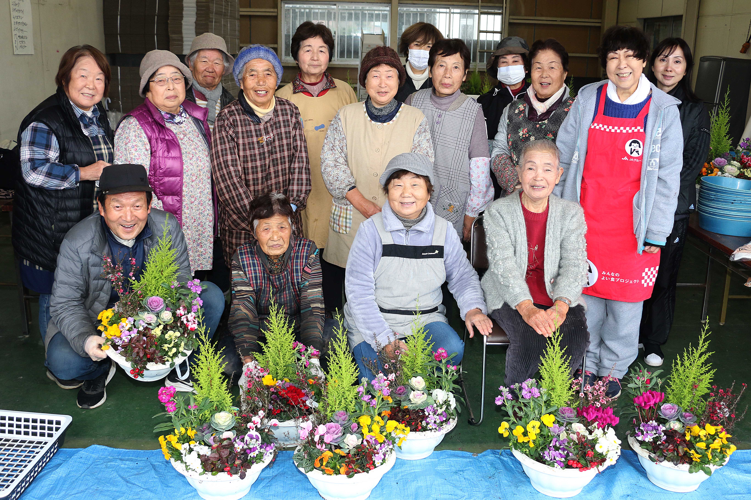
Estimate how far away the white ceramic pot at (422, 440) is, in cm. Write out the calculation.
Edge pixels: (394, 447), (451, 430)
Physical size ~ 23.4 cm
Size in the image = sqrt((451 - 394)**2 + (447 - 430)**2) = 59 px
Focal length ~ 600 px
Depth = focal length * physical size / size in the image = 600 * 23.4 / 59 = 238.0 cm
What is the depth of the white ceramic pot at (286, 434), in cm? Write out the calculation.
Edge pixels: (270, 428), (299, 428)
Physical size ~ 11.5 cm
Size in the image = 299 - 270 = 29 px
Depth = focal length * physical size / size in the image = 600 * 11.5 / 29 = 237.9 cm
